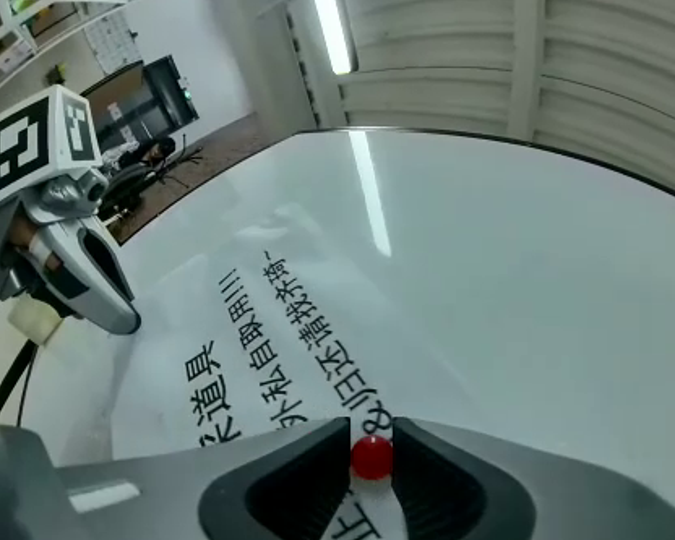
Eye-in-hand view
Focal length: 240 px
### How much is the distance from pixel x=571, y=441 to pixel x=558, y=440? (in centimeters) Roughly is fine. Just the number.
1

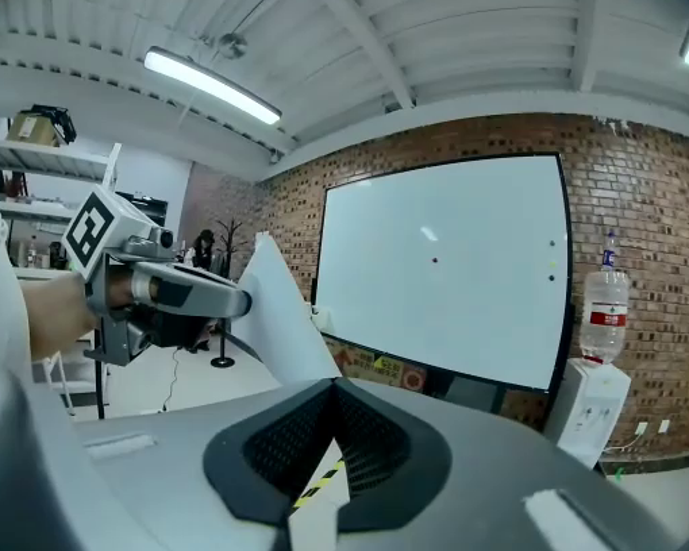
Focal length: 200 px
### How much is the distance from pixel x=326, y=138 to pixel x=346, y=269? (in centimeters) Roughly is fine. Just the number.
177

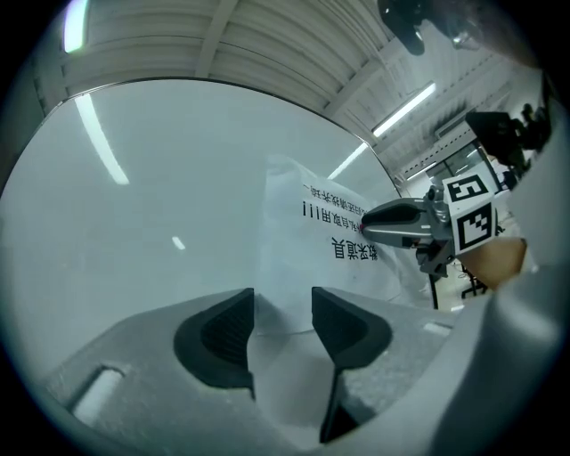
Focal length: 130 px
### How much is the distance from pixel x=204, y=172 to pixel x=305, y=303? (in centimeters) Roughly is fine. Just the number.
17

